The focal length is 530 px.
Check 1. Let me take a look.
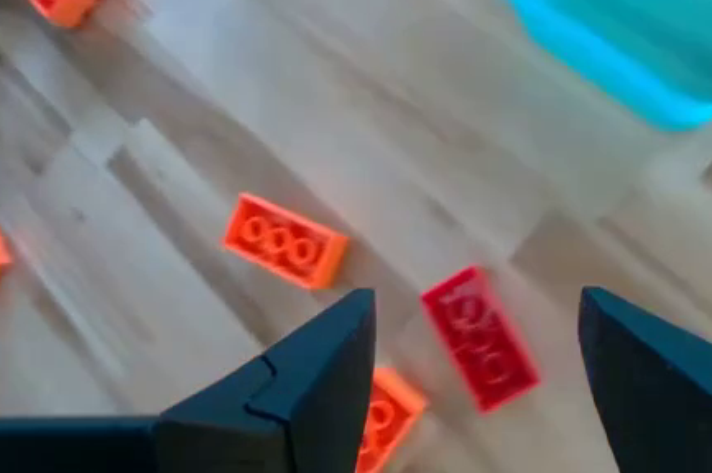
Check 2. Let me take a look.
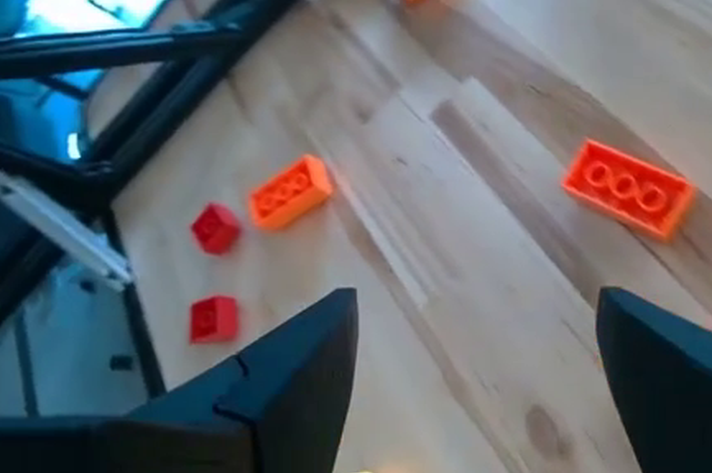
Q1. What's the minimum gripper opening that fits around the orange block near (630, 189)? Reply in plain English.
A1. That'd be about 3.6 centimeters.

